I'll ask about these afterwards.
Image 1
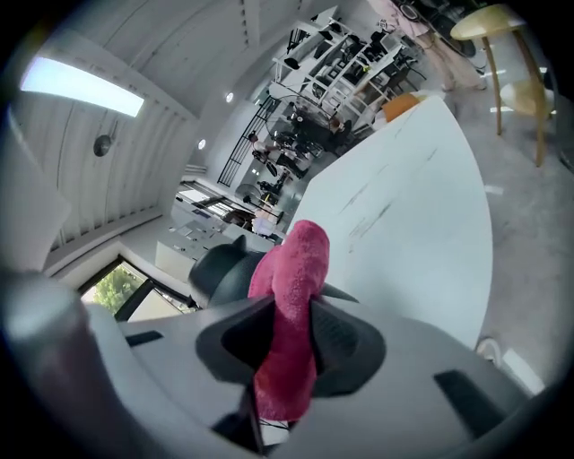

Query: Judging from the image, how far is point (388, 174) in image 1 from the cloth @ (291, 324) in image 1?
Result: 326 mm
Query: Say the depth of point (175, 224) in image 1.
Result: 2228 mm
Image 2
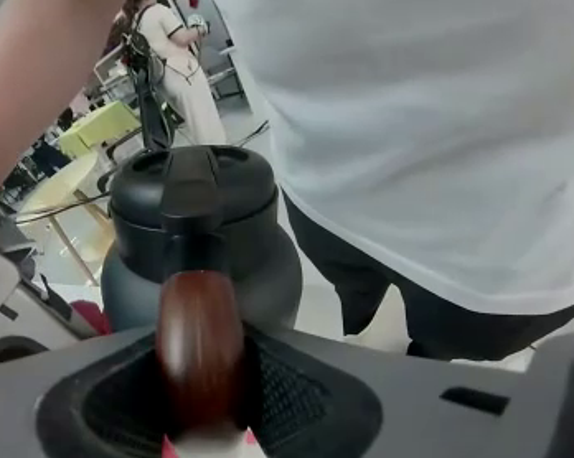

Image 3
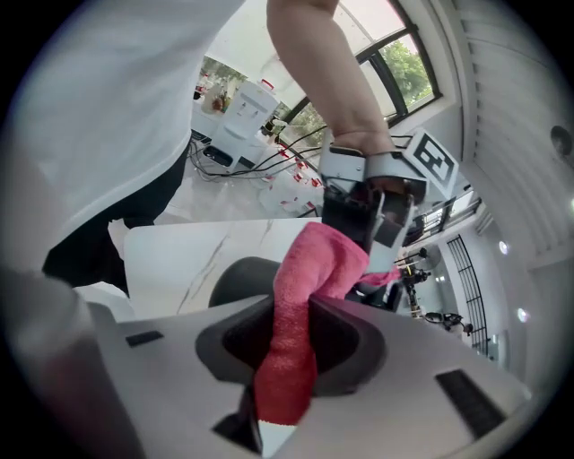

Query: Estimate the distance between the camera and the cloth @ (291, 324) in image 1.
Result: 82 mm
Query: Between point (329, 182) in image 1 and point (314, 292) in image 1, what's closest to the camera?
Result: Point (314, 292) in image 1
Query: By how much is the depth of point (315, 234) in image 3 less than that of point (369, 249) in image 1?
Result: 106 mm
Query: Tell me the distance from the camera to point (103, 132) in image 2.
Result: 1792 mm
